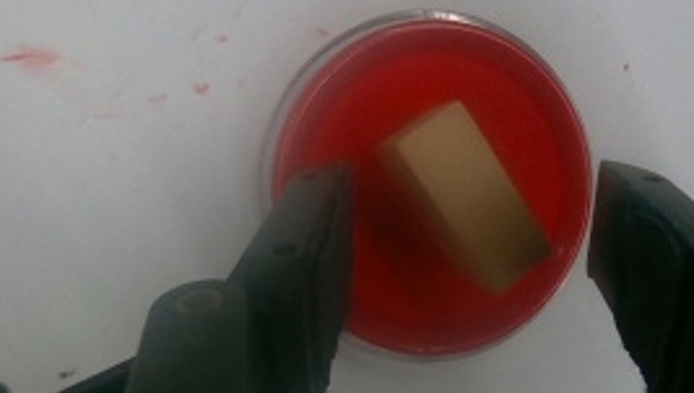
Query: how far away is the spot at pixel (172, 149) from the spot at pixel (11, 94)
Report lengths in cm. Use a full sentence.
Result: The actual distance between the spot at pixel (11, 94) and the spot at pixel (172, 149) is close to 3.3 centimeters.
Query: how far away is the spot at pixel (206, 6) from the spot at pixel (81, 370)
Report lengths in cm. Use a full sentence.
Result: The actual distance between the spot at pixel (81, 370) and the spot at pixel (206, 6) is close to 8.5 centimeters.
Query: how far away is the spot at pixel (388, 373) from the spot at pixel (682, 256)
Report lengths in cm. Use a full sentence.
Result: The actual distance between the spot at pixel (682, 256) and the spot at pixel (388, 373) is close to 9.0 centimeters.
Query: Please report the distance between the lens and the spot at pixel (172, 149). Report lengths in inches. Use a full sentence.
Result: In this image, the depth of the spot at pixel (172, 149) is roughly 5.2 inches.
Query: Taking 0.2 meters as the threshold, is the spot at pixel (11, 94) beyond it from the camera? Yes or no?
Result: No.
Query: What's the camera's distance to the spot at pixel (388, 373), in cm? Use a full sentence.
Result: The camera is separated from the spot at pixel (388, 373) by 14.5 centimeters.
